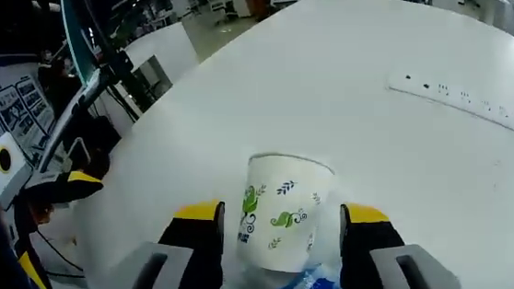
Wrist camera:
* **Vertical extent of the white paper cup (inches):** 3
